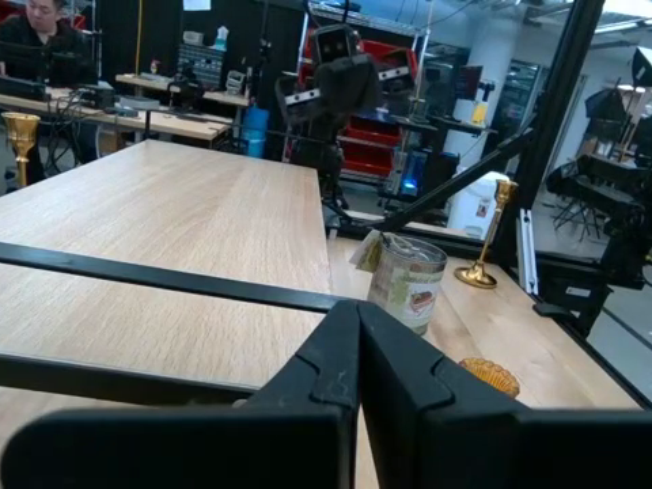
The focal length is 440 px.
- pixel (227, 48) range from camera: 5.69 meters
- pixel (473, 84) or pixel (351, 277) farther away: pixel (473, 84)
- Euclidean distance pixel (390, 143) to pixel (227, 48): 2.48 meters
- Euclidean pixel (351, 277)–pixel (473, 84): 4.82 meters
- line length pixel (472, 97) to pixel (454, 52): 0.53 meters
